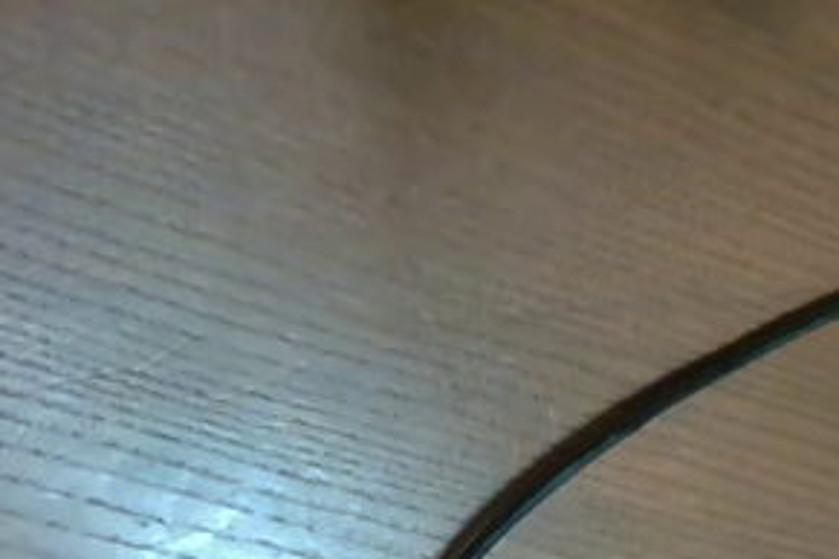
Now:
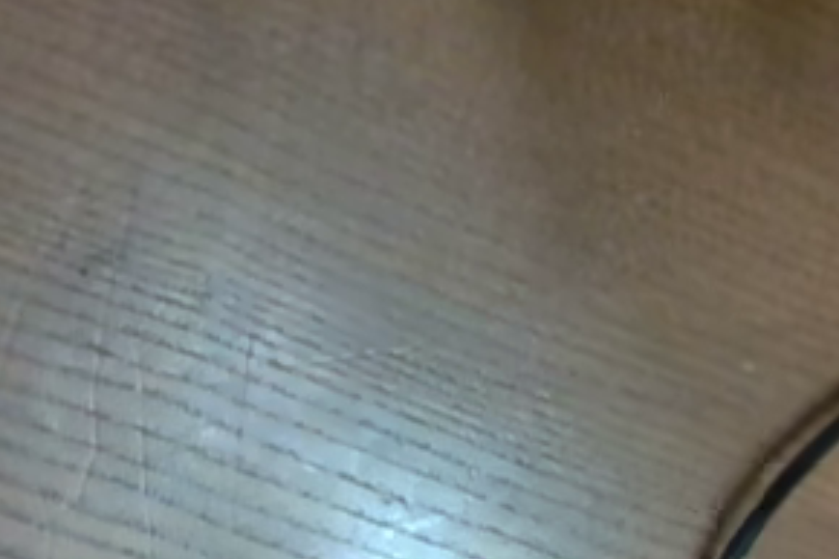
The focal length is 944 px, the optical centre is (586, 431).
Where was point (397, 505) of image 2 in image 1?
[156, 526]
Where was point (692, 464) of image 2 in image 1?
[462, 459]
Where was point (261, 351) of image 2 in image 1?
out of view
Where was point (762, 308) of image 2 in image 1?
[515, 299]
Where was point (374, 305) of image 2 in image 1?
[104, 321]
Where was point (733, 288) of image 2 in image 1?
[483, 281]
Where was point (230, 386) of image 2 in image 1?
out of view
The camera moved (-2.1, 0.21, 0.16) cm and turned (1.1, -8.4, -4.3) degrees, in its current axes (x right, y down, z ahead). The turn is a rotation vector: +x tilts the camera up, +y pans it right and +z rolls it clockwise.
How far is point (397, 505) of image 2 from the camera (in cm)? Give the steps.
Match in image 1: (156, 526)
Lens distortion: small
Corrected for the turn = (156, 526) rotated by (-1.1, 8.4, 4.3) degrees = (307, 513)
Parallax in x = 307 − 397 = -90 px
Pixels from centre = 307 − 586 = -279 px
Depth = (focal length × move right − pixels from centre × move ahead) ÷ parallax = (944 × (-2.1) − (-279) × 0.16) ÷ (-90) = (-1982.4 − (-44.64)) ÷ (-90) = -1937.76 ÷ (-90) = 21.5 cm
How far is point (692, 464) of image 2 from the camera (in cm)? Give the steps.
Match in image 1: (462, 459)
Lens distortion: small
Corrected for the turn = (462, 459) rotated by (-1.1, 8.4, 4.3) degrees = (599, 473)
Parallax in x = 599 − 692 = -93 px
Pixels from centre = 599 − 586 = 13 px
Depth = (focal length × move right − pixels from centre × move ahead) ÷ parallax = (944 × (-2.1) − 13 × 0.16) ÷ (-93) = (-1982.4 − 2.08) ÷ (-93) = -1984.48 ÷ (-93) = 21.3 cm
